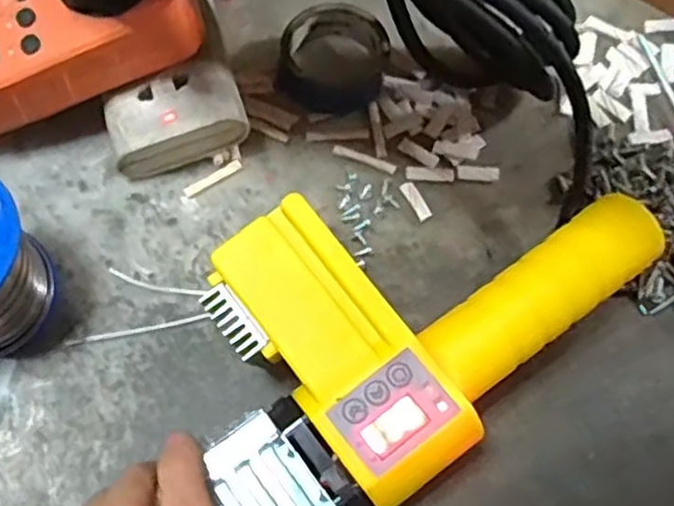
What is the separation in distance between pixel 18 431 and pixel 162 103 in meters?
0.156

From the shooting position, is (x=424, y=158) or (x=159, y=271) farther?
(x=424, y=158)

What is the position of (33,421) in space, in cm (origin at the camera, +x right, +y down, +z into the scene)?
(-13.1, 7.2, 27.6)

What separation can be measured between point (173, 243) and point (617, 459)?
0.218m

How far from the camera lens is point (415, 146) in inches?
13.86

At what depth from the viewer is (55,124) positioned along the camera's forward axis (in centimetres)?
33.1

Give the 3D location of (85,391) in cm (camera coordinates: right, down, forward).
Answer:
(-11.0, 6.1, 28.4)

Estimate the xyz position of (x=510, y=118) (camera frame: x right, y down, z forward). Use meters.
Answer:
(0.083, -0.064, 0.367)

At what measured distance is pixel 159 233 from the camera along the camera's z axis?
318mm

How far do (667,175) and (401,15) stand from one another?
150 mm

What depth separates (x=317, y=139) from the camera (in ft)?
1.140

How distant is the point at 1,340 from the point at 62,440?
2.05 inches

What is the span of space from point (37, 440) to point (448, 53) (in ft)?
0.882

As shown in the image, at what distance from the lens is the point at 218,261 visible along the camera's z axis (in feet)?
0.845

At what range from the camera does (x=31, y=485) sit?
266 mm

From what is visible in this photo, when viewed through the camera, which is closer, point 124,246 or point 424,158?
point 124,246

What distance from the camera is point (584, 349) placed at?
12.81 inches

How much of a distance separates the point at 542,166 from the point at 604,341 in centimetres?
9.1

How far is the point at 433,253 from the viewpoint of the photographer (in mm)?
334

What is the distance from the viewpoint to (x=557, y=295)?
10.67 inches
